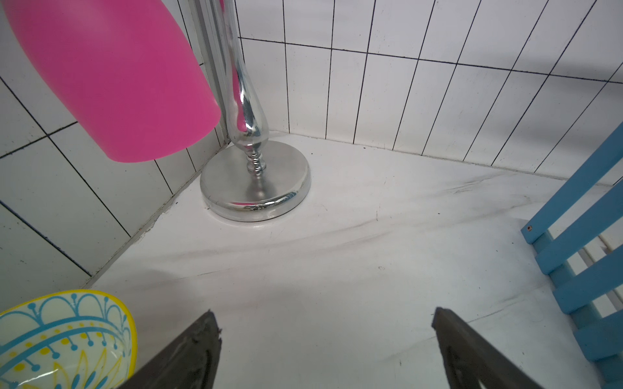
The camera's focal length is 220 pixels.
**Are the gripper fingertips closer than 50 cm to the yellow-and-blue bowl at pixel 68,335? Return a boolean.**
True

